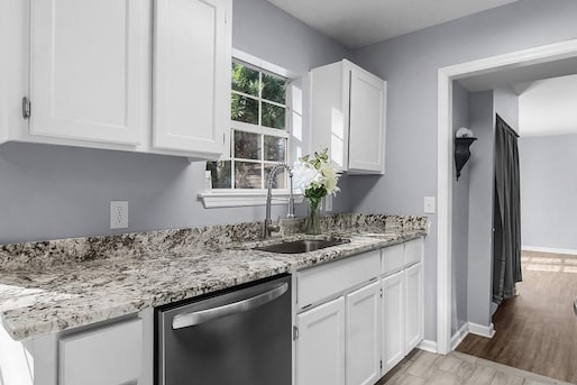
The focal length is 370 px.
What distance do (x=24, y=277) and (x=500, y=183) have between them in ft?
13.7

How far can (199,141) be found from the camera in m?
1.58

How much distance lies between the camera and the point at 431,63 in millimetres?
2951

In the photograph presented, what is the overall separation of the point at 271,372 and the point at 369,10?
2433mm

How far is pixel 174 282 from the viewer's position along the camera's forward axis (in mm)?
1168

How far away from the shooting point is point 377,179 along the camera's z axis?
318 cm

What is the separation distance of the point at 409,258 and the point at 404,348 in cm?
61

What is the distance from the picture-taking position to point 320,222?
2.78 m

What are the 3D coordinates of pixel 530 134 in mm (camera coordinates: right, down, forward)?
(4975, -1206, 7995)

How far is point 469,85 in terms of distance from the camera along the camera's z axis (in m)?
3.34

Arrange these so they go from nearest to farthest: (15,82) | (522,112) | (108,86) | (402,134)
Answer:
(15,82), (108,86), (402,134), (522,112)

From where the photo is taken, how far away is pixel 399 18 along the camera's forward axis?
9.22 feet

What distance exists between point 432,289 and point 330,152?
132 centimetres

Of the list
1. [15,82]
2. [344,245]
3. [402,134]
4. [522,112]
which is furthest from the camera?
[522,112]

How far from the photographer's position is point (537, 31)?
253 centimetres

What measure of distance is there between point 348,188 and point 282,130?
938mm

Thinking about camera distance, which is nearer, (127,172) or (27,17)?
(27,17)

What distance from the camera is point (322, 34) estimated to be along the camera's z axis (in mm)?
3004

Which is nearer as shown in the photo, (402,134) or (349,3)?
(349,3)

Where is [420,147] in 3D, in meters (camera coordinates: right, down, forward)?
(1.03, -0.35, 2.98)

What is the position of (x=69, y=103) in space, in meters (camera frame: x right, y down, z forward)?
(-0.72, -0.29, 1.16)

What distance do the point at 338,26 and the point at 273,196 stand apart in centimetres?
147

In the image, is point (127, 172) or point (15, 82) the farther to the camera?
point (127, 172)
